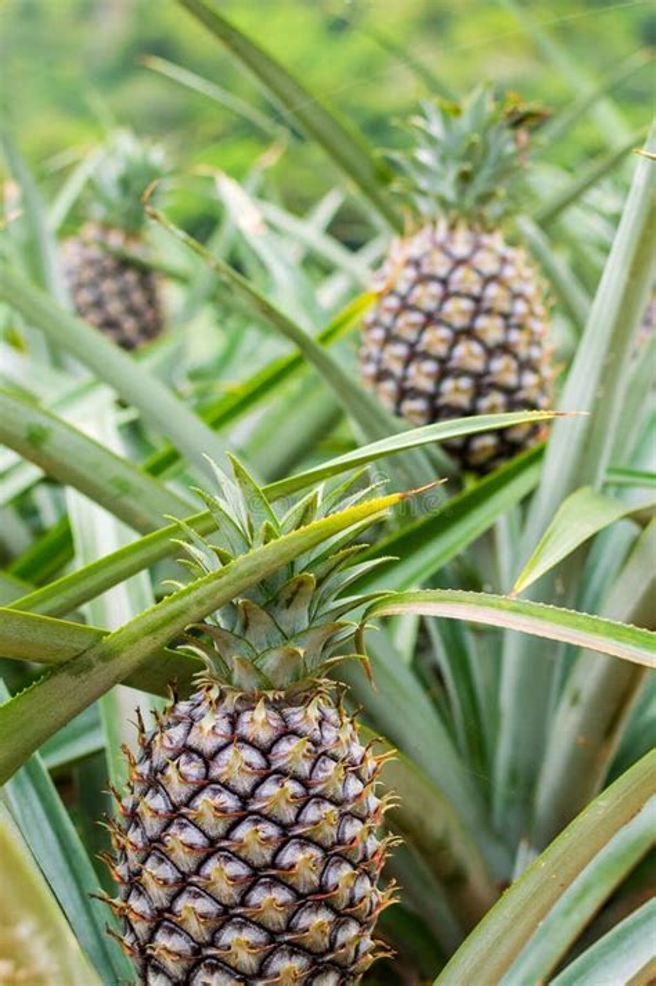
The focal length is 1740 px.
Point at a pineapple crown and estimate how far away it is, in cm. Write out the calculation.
Pixel: (281, 600)
Edge pixels: (245, 470), (273, 688)
Apparent size = √((273 - 245)² + (688 - 470)²) = 220 px
Actual size ≈ 9.7 cm
Depth = focal length × actual size / apparent size = 1740 × 9.7 / 220 = 76.7 cm
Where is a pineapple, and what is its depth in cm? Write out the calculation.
Pixel: (462, 285)
Edge pixels: (462, 465), (479, 89)
Apparent size = √((479 - 462)² + (465 - 89)²) = 376 px
Actual size ≈ 24.6 cm
Depth = focal length × actual size / apparent size = 1740 × 24.6 / 376 = 113.8 cm
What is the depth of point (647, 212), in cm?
86.9
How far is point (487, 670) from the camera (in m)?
1.051
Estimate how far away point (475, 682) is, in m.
1.051
